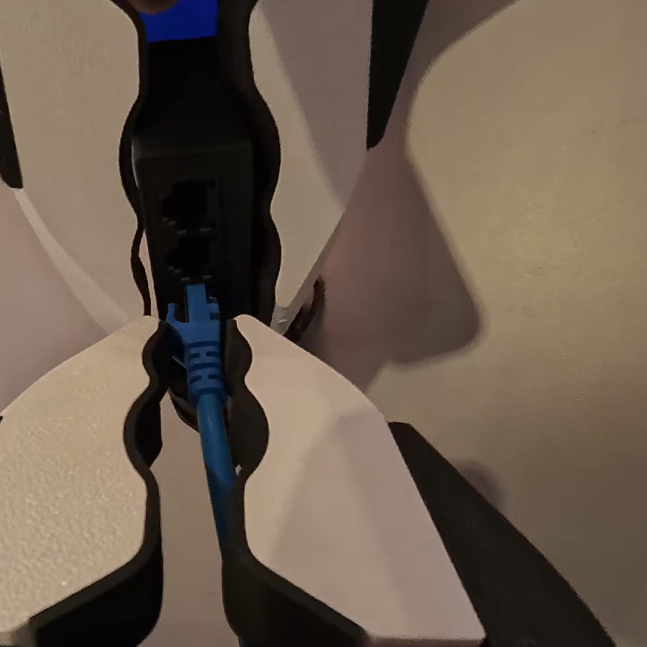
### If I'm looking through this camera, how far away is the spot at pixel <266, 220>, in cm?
13.4

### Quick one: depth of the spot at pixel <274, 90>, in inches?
4.7

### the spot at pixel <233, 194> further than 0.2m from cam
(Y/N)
N

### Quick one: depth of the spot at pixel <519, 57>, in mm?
304

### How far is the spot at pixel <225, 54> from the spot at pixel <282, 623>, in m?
0.107

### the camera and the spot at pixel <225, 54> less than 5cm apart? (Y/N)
N

